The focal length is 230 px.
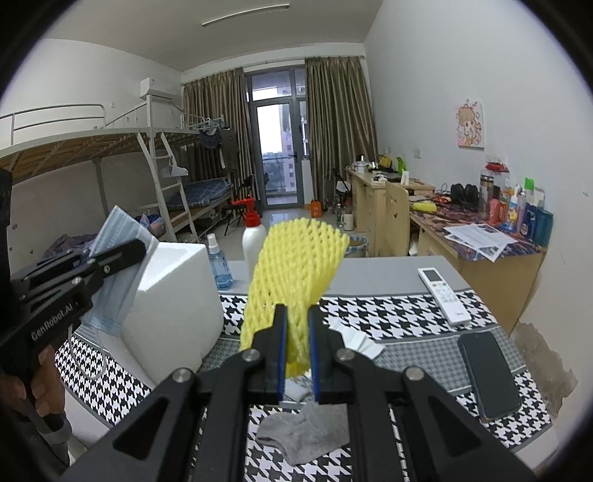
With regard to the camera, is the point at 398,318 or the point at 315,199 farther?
the point at 315,199

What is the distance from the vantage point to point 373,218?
1.859 m

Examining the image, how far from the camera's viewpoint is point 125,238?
0.136 metres

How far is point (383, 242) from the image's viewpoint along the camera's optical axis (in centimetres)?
186.6

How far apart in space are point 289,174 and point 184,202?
7.483 ft

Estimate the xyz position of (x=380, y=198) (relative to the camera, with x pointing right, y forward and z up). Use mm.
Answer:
(675, 1719, 437)

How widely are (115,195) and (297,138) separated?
2999 mm

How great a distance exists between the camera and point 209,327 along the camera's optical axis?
0.330m

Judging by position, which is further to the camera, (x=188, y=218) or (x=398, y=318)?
(x=188, y=218)

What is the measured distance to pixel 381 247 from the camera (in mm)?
1882

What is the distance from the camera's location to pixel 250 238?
1.345ft

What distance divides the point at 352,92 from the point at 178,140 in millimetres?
2828

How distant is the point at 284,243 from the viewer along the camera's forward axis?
160mm

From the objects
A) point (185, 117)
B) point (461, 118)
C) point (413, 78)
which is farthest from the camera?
point (185, 117)

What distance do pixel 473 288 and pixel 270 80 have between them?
4260mm

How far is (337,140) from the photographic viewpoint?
3.397 metres

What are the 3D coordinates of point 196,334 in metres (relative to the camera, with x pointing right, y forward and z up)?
(-0.148, 0.297, -0.120)
